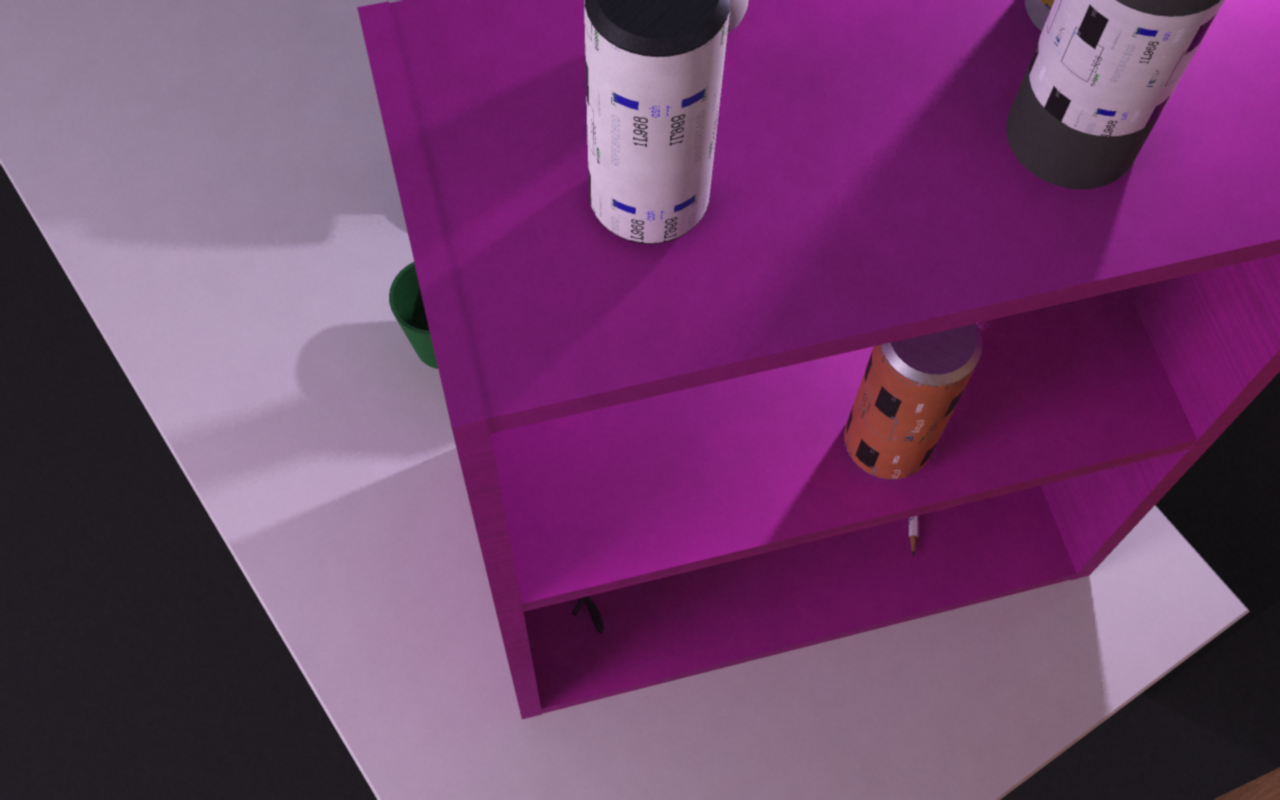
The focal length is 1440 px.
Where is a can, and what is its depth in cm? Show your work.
Pixel: (909, 400)
Edge pixels: (865, 370), (951, 412)
Apparent size = sqrt((951 - 865)^2 + (412 - 370)^2) = 96 px
True size: about 5.1 cm
Depth = focal length * true size / apparent size = 1440 * 5.1 / 96 = 76.5 cm
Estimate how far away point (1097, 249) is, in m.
0.63
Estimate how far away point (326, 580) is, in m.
1.09
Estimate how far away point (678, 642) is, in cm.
106.3
